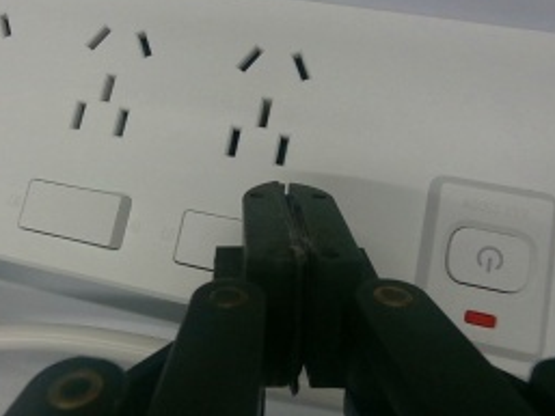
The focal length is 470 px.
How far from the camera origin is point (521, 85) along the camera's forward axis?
0.117 meters

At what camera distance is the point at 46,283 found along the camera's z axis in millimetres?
141

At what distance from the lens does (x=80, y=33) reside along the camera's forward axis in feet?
0.418

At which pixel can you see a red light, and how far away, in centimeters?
[480, 317], 10.8 centimeters

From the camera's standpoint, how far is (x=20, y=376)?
13.7cm

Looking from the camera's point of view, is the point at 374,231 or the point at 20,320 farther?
the point at 20,320

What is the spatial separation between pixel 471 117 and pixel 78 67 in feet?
0.342

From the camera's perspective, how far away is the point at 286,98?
0.121m

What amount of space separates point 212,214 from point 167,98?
3.4cm

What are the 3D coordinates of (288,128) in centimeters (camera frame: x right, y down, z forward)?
(0.3, -2.0, 11.9)

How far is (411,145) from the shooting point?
11.6 cm

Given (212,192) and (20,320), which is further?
(20,320)

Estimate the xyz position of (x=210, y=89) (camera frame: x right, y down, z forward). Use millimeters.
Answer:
(-18, -31, 122)

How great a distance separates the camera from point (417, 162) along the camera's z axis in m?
0.115

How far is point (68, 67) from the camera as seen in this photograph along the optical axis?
0.413 ft

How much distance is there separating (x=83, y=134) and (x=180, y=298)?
5.1cm

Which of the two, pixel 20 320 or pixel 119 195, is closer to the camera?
pixel 119 195

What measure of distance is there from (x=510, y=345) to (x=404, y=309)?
0.176 feet
